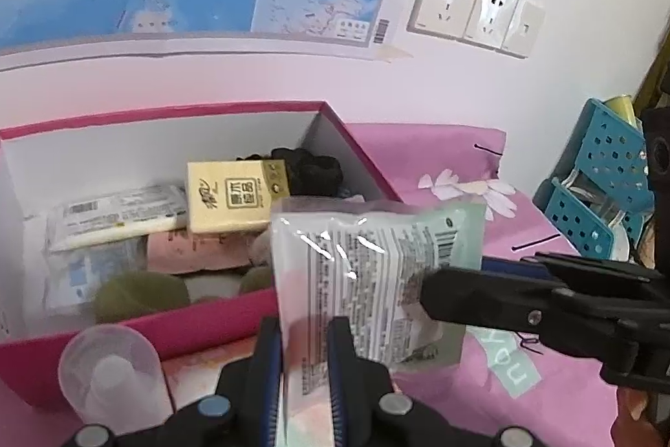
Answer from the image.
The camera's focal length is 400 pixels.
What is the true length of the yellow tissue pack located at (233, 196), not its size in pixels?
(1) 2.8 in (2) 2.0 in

1

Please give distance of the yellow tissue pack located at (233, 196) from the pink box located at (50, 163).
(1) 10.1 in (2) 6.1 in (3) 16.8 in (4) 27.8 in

2

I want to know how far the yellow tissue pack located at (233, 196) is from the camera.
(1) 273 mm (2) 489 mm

1

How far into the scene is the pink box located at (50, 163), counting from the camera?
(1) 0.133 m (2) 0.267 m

2

